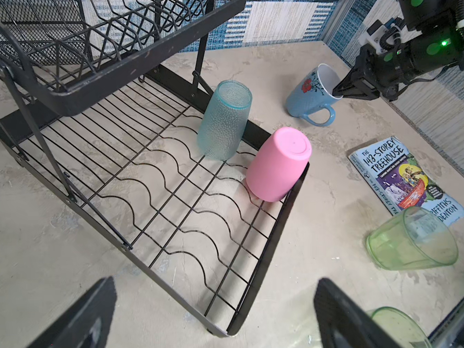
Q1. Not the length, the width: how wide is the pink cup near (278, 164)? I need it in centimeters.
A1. To fit around the pink cup near (278, 164), the fingers should spread 6.8cm.

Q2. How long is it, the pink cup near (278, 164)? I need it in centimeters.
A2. The overall length of the pink cup near (278, 164) works out to 12.0cm.

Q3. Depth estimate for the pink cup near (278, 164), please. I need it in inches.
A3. The pink cup near (278, 164) sits 13.2in from the camera.

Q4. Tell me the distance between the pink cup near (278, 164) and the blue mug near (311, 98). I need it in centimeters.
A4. The real-world distance between the pink cup near (278, 164) and the blue mug near (311, 98) is approximately 24.0cm.

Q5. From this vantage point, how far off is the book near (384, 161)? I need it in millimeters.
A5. The book near (384, 161) is at a depth of 501mm.

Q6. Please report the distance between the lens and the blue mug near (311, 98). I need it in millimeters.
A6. In this image, the depth of the blue mug near (311, 98) is roughly 500mm.

